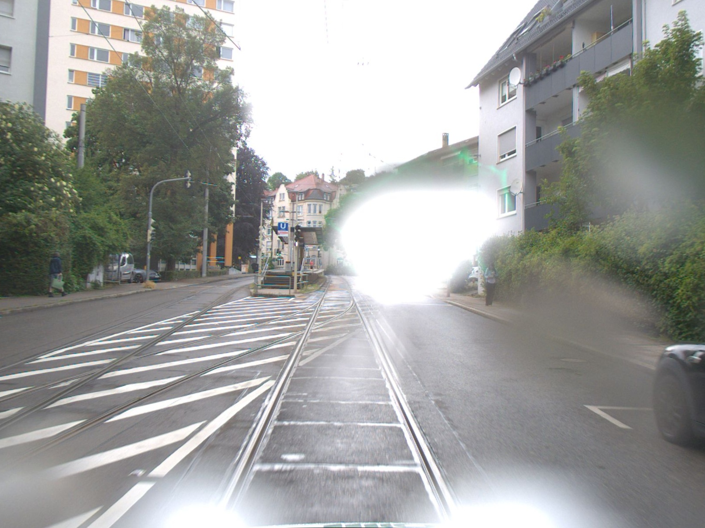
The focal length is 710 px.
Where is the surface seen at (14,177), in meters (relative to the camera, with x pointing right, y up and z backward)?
(-14.56, 3.55, -30.44)

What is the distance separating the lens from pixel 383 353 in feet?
41.6

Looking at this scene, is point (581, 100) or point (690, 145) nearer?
point (690, 145)

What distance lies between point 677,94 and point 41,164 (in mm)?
24726

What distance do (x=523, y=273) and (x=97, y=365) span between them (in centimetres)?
1842

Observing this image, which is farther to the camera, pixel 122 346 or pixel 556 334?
pixel 556 334

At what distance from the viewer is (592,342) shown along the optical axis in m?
14.7

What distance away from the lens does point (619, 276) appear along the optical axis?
17.8m

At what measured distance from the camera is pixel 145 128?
52992mm

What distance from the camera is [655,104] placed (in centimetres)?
2104

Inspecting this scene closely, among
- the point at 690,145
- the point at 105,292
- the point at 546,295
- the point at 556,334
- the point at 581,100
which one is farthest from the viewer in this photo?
the point at 105,292

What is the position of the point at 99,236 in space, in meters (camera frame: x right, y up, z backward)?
(-11.79, 1.24, -32.96)

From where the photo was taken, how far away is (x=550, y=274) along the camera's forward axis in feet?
72.0

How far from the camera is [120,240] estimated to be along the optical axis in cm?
3544

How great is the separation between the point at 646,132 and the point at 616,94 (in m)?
2.86

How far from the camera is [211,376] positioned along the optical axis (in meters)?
9.49

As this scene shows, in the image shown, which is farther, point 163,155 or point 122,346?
point 163,155

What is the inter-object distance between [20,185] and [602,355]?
25498mm

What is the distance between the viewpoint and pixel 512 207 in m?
38.9

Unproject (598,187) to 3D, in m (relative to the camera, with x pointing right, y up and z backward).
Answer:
(8.07, 2.41, -23.46)

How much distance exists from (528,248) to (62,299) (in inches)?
670

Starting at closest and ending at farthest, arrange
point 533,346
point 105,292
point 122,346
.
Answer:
point 122,346
point 533,346
point 105,292

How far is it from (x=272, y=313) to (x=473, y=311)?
7.75m
